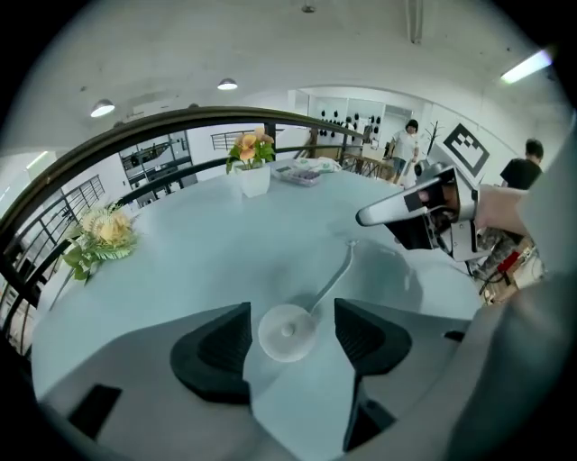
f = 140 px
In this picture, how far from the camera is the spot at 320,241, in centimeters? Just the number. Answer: 20.6
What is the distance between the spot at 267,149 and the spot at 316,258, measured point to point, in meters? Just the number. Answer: 0.261
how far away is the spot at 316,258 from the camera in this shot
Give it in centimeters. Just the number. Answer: 18.0
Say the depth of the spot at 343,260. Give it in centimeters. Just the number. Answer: 17.8
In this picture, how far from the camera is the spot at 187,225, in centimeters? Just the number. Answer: 21.9
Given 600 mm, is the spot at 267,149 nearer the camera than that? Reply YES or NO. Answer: YES
